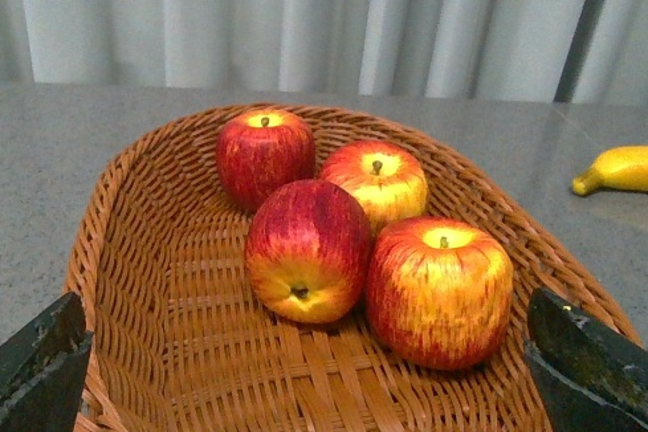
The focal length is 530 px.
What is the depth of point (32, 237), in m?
0.374
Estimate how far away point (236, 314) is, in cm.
29.5
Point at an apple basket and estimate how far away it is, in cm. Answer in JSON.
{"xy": [215, 396], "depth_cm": 24.5}
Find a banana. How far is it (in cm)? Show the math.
Location: (642, 168)
Endpoints: (622, 147), (622, 190)
Apparent span = 190 − 147 = 43 px
True span ≈ 3.7 cm
Distance = focal length × true span ÷ apparent span = 530 × 3.7 ÷ 43 = 45.6 cm
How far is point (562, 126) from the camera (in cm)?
58.0
